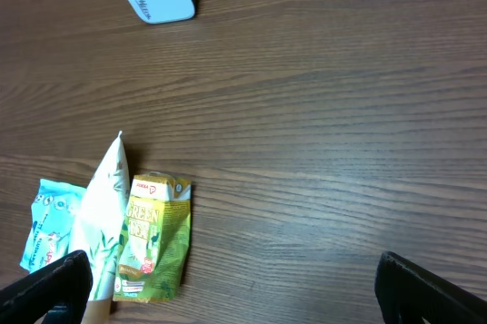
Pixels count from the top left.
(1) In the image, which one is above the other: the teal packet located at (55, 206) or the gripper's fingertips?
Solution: the teal packet located at (55, 206)
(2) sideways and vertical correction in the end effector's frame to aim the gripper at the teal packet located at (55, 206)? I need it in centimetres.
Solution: left: 22.0 / down: 13.3
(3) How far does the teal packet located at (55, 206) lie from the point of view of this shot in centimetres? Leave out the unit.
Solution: 36.3
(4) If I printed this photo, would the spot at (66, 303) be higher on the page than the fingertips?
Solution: no
